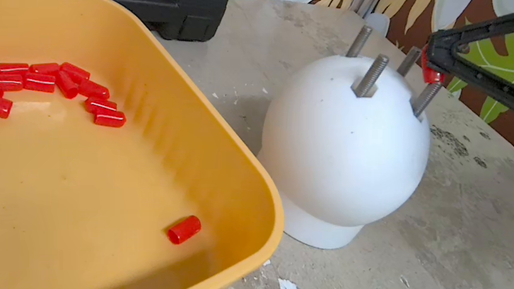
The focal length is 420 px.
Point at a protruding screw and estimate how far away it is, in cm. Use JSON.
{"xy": [366, 86], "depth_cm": 27.0}
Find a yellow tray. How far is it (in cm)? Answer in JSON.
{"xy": [75, 283], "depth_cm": 22.6}
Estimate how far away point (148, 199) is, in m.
0.28
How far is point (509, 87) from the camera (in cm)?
24.0
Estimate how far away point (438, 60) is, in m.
0.26
